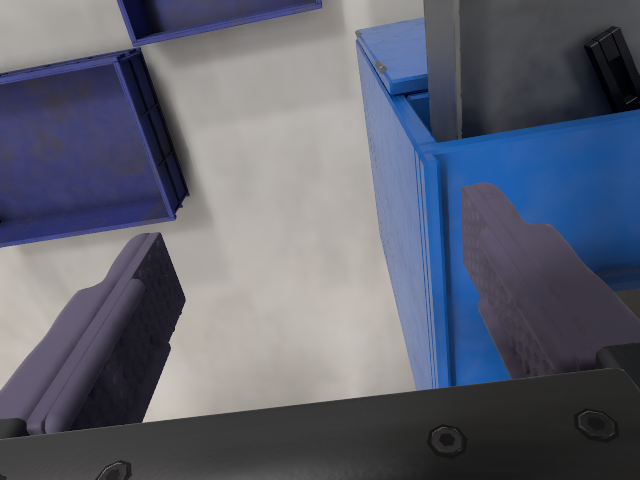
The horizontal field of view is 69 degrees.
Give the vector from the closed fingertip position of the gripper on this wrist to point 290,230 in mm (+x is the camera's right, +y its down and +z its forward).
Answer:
(-81, -29, 1170)

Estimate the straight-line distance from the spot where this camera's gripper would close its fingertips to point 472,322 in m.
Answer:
0.330

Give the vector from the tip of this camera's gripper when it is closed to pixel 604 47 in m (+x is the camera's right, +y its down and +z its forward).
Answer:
(0.277, -0.188, 0.300)

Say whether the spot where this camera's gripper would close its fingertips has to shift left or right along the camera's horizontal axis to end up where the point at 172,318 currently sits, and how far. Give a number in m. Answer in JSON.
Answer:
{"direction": "left", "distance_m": 0.045}

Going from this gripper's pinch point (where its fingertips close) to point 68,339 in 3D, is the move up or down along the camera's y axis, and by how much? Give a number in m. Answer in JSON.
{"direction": "down", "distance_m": 0.020}

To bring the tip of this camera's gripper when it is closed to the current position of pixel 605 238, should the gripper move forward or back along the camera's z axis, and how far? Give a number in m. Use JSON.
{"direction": "forward", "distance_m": 0.242}

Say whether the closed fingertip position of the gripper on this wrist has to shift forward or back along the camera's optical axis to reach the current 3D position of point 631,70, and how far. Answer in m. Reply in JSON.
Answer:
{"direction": "forward", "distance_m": 0.310}

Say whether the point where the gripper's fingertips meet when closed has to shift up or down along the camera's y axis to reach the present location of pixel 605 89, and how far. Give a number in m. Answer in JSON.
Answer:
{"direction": "up", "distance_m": 0.156}

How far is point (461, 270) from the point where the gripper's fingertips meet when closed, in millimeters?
288

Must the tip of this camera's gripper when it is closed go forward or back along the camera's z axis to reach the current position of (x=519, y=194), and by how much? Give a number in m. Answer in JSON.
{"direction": "forward", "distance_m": 0.222}

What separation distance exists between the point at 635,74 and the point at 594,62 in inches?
1.70

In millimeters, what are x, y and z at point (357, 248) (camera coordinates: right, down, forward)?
(108, 25, 1353)

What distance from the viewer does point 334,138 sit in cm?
119.2

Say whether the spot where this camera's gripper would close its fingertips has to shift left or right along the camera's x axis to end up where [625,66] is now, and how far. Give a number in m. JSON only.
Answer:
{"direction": "right", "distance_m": 0.303}

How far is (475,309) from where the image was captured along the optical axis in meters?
0.433

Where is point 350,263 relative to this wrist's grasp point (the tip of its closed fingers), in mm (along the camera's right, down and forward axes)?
(91, 67, 1225)

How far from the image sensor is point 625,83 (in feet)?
1.586

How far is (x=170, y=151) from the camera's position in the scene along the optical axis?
1.188 m

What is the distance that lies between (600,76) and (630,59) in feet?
0.092

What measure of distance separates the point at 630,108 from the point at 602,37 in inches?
3.25
